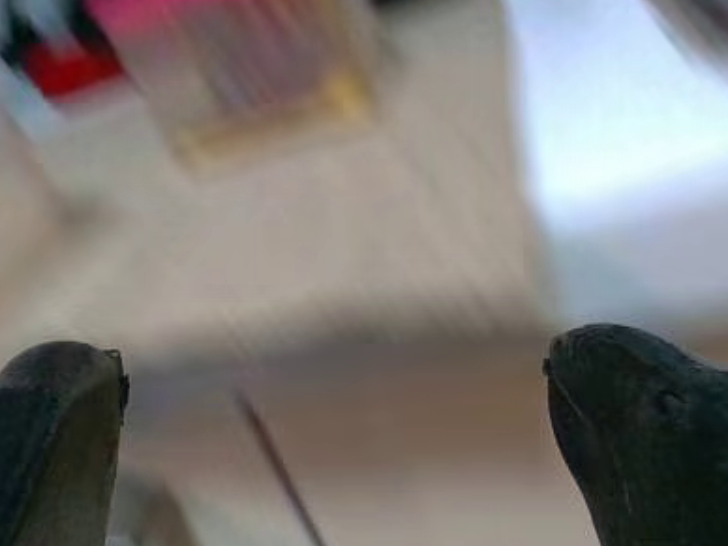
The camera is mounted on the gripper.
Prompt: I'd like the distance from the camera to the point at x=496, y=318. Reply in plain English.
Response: In this image, the depth of the point at x=496, y=318 is roughly 17.6 centimeters.

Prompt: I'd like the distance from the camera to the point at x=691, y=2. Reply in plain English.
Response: In this image, the depth of the point at x=691, y=2 is roughly 22.9 centimeters.

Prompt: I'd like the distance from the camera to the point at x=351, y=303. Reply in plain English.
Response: In this image, the depth of the point at x=351, y=303 is roughly 18.6 centimeters.

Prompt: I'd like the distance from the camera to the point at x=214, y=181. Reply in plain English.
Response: In this image, the depth of the point at x=214, y=181 is roughly 26.7 centimeters.

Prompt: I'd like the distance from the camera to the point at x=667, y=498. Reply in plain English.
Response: In this image, the depth of the point at x=667, y=498 is roughly 7.7 centimeters.

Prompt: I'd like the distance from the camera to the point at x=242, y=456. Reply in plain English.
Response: In this image, the depth of the point at x=242, y=456 is roughly 24.5 centimeters.

